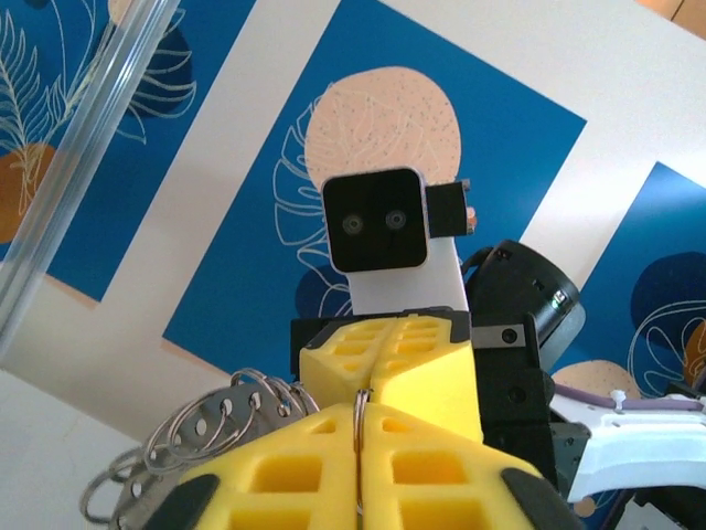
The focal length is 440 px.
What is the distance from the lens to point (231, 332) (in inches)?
26.84

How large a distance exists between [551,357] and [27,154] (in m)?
0.676

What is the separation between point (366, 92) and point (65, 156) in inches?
18.01

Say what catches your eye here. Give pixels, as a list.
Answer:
- keyring (180, 412)

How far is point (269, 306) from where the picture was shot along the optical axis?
2.225 feet

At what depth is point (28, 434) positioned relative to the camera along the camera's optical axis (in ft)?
1.771

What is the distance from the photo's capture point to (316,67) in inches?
25.68

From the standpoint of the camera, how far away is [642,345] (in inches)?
26.64

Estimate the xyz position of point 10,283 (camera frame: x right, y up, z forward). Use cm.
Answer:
(-52.3, -2.9, 65.4)

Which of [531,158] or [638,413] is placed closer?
[638,413]

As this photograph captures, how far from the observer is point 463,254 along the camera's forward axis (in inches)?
26.39

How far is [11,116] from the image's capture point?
52.8cm

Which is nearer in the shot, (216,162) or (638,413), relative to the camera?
(638,413)

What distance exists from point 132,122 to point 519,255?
637mm

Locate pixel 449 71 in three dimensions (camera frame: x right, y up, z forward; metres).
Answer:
(0.144, 0.291, 0.650)

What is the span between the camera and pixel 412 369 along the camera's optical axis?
10.0 cm

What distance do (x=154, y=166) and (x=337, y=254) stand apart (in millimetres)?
586

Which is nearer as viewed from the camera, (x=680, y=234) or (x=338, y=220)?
(x=338, y=220)
